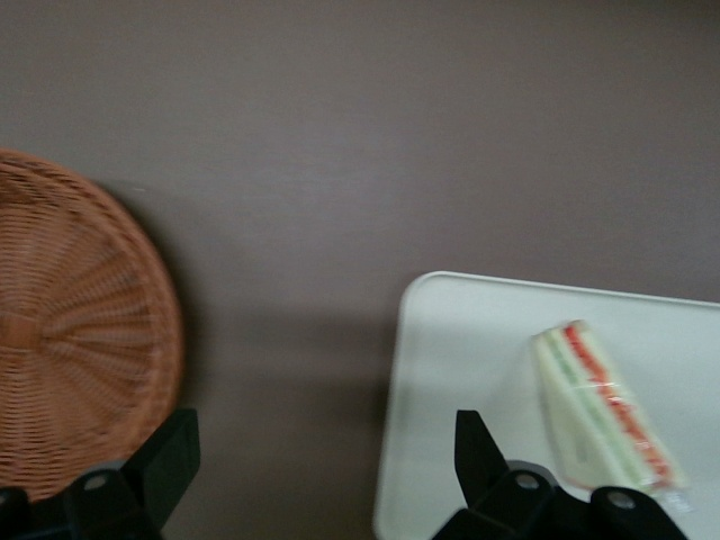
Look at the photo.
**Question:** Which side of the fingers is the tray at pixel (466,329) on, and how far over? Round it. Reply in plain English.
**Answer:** Laterally, the tray at pixel (466,329) lies away from the gripper tips by 11 cm to the right.

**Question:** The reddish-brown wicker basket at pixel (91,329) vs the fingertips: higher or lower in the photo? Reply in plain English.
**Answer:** In the photo, the reddish-brown wicker basket at pixel (91,329) appears higher than the fingertips.

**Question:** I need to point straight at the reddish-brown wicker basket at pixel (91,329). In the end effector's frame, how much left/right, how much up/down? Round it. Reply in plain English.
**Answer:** To line the gripper up with the reddish-brown wicker basket at pixel (91,329) in its own frame, it should move 22 cm to the left and 3 cm down.

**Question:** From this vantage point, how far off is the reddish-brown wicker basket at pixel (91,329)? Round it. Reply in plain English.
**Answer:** From where the picture was taken, the reddish-brown wicker basket at pixel (91,329) is about 37 cm away.

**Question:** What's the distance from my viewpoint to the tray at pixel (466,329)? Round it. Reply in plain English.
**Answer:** The photo places the tray at pixel (466,329) at a depth of 40 cm.

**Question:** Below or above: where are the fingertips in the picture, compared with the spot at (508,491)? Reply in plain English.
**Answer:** In the picture, the fingertips are above the spot at (508,491).

